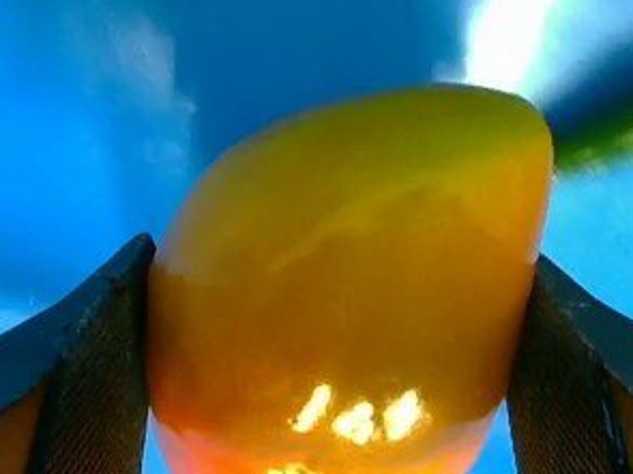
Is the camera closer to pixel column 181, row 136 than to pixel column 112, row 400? No
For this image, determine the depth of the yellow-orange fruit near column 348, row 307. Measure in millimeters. Relative to the camera, the yellow-orange fruit near column 348, row 307 sits at a depth of 112 millimeters.
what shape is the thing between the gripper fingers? It's rounded, with a blunt narrower end toward the top right.
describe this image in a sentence A close-up of a shiny orange-yellow, fruit-like object with a greenish top, held between two dark ridged gripper fingers against a blurry blue background.
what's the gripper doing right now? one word Grasping
